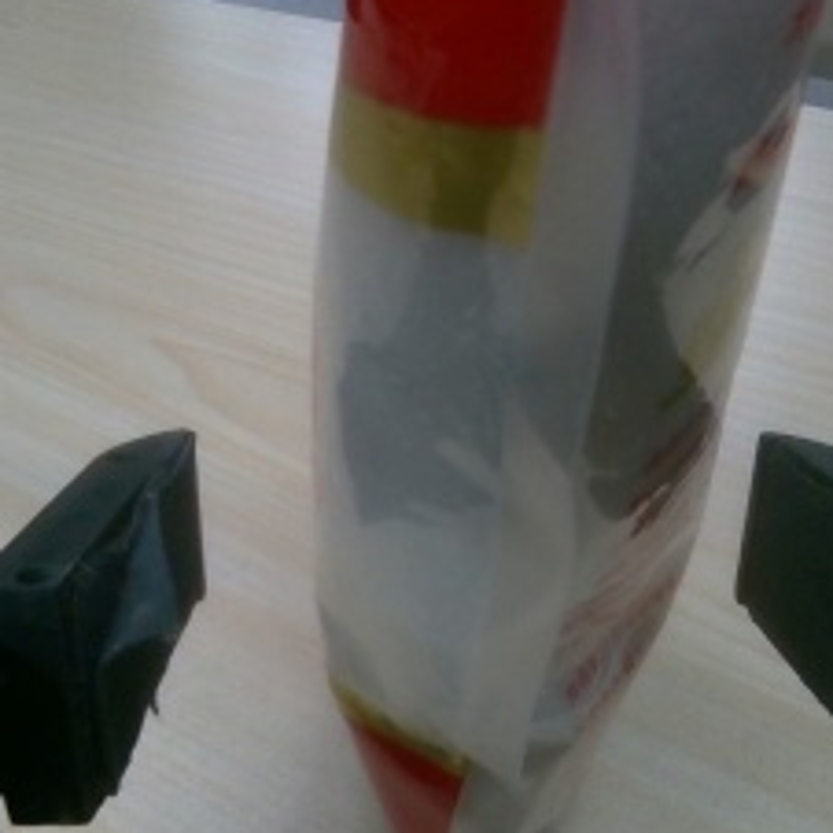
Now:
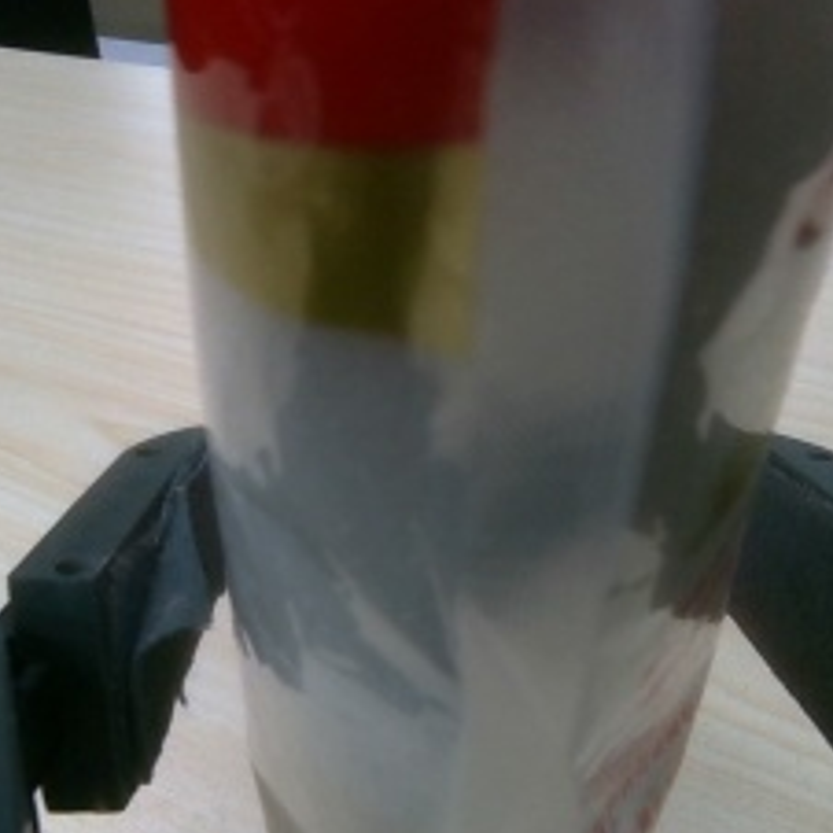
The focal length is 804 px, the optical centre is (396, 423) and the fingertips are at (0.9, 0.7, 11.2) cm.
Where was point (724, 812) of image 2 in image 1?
[703, 703]
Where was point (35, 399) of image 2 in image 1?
[99, 318]
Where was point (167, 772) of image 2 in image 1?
[219, 642]
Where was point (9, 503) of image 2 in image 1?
[77, 409]
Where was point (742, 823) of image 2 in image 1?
[719, 713]
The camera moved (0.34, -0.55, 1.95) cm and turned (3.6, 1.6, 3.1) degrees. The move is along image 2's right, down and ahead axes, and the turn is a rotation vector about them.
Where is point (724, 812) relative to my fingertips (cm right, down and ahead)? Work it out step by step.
Match in image 1: (703, 703)
Lens distortion: small
With the camera's turn undone = (703, 703) rotated by (-3.6, -1.6, -3.1) degrees = (701, 741)
Disparity in y = 741 - 812 = -71 px
Pixels from centre = 741 - 423 = 318 px
Depth = (focal length * move down - pixels from centre * move ahead) / disparity = (804 * (-0.55) - 318 * 1.95) / (-71) = (-442.2 - 620.1) / (-71) = -1062.3 / (-71) = 15.0 cm
Right of the camera = (x - centre x) * depth / focal length = (724 - 396) * 15.0 / 804 = 6.1 cm
Down from the camera = (y - centre y) * depth / focal length = (812 - 423) * 15.0 / 804 = 7.3 cm
Offset = (right, down, depth) - fingertips = (6.1, 7.3, 15.0) - (0.9, 0.7, 11.2) = (5.2, 6.6, 3.8) cm
Between the fingers? no
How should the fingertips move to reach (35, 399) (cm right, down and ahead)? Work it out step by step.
Match in image 1: (99, 318)
Lens distortion: small
With the camera's turn undone = (99, 318) rotated by (-3.6, -1.6, -3.1) degrees = (71, 385)
Disparity in x = 71 - 35 = 36 px
Pixels from centre = 71 - 396 = -325 px
Depth = (focal length * move right - pixels from centre * move ahead) / disparity = (804 * 0.34 - (-325) * 1.95) / 36 = (273.36 - (-633.75)) / 36 = 907.11 / 36 = 25.2 cm
Right of the camera = (x - centre x) * depth / focal length = (35 - 396) * 25.2 / 804 = -11.3 cm
Down from the camera = (y - centre y) * depth / focal length = (399 - 423) * 25.2 / 804 = -0.8 cm
Offset = (right, down, depth) - fingertips = (-11.3, -0.8, 25.2) - (0.9, 0.7, 11.2) = (-12.2, -1.5, 14.0) cm
Between the fingers? no
